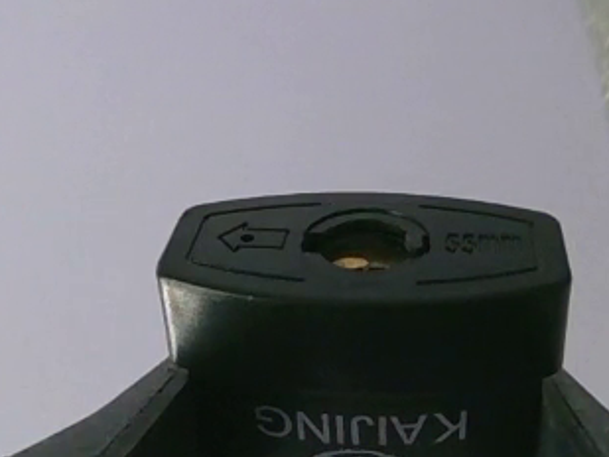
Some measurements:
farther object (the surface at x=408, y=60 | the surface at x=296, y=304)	the surface at x=408, y=60
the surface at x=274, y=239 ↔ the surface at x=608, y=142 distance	84.1 centimeters
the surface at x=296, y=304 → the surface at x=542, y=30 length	91.4 centimeters
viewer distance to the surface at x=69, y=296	81.8 centimeters
